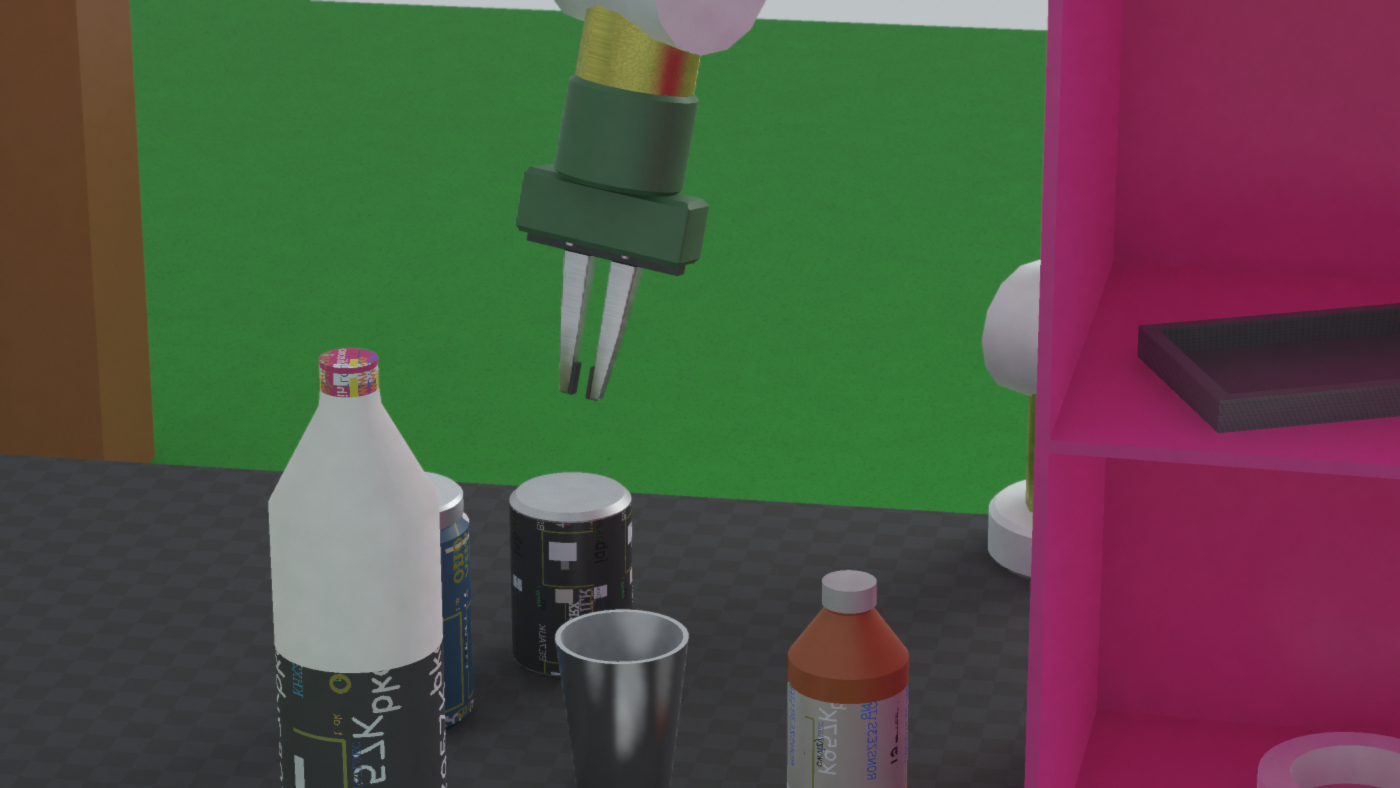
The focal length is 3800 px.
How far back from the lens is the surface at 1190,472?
2.19 m.
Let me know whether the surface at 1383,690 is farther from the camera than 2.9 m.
No.
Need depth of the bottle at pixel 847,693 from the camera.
2.07 m.
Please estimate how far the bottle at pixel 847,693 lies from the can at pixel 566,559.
0.27 m.
